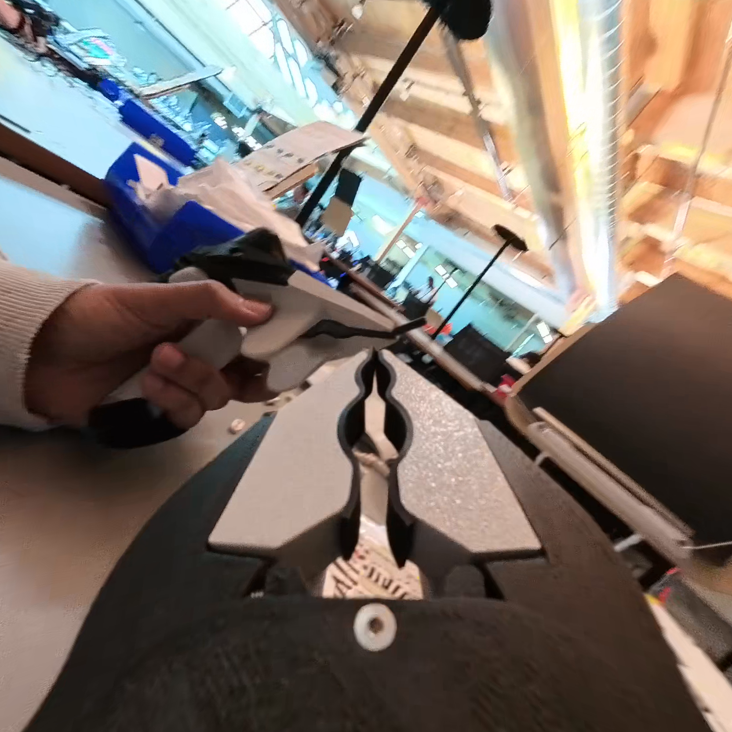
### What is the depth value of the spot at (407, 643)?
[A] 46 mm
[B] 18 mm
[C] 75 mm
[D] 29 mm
[A]

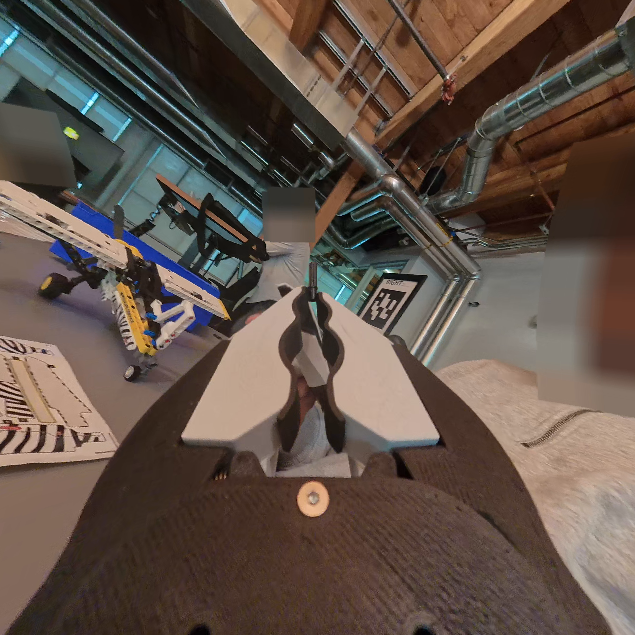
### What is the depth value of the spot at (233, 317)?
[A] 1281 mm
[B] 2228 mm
[B]

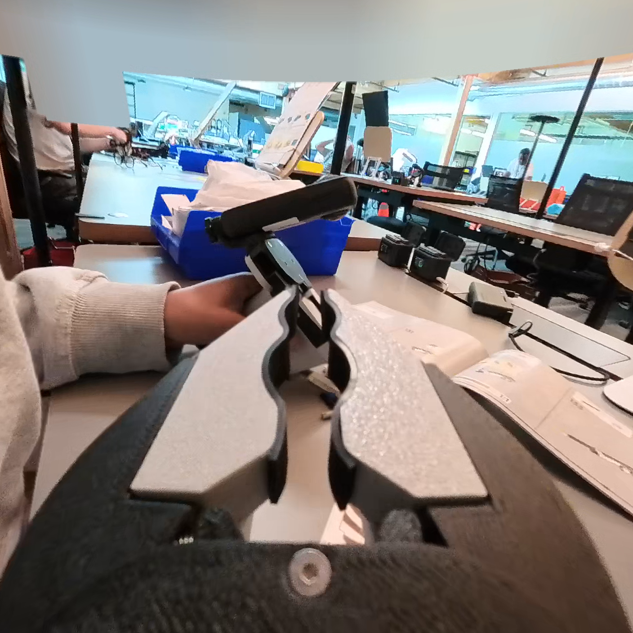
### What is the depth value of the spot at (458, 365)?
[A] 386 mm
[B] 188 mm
[A]

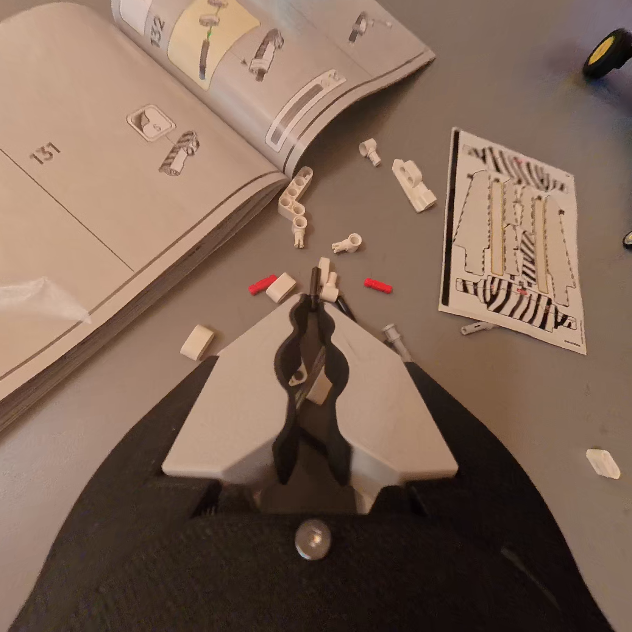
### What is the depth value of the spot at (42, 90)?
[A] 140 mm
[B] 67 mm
[A]

